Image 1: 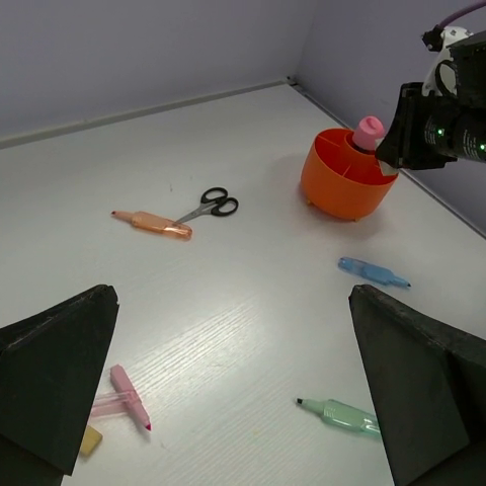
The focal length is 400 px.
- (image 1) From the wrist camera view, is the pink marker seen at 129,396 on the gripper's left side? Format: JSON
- {"answer": true}
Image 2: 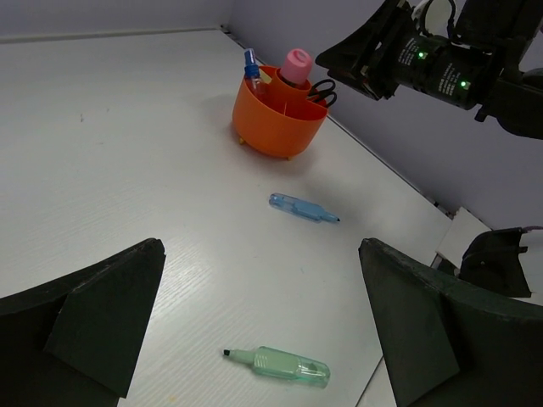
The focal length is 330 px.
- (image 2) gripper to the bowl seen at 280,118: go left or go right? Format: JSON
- {"answer": "right"}
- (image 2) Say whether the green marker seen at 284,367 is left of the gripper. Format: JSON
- {"answer": false}
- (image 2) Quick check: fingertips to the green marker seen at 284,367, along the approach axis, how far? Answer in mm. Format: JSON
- {"answer_mm": 6}
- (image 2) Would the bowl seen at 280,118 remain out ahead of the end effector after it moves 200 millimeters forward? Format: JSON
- {"answer": true}
